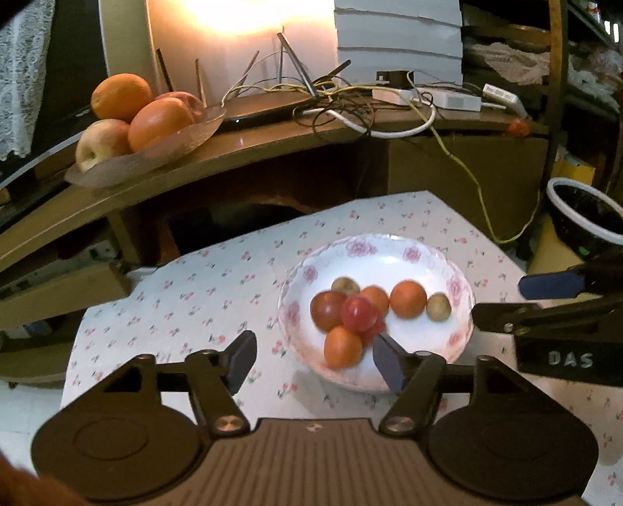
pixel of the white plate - (428,265)
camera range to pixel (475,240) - 338 mm
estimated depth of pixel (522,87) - 446 mm
